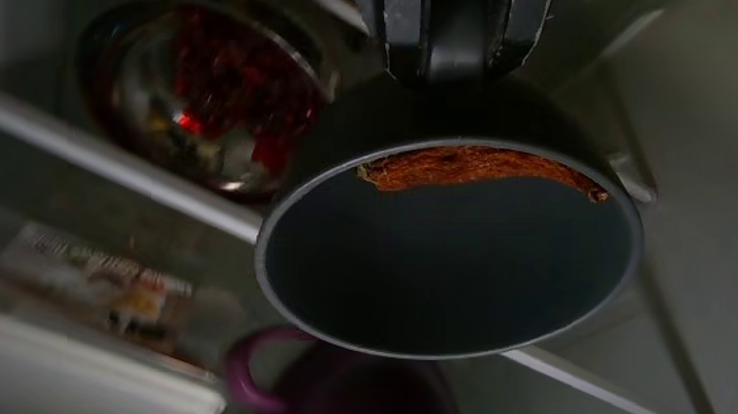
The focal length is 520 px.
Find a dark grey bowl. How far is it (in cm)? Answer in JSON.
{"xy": [472, 268], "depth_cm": 18.8}
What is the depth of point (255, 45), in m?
0.332
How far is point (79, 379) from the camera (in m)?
0.217
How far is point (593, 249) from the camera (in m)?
0.152
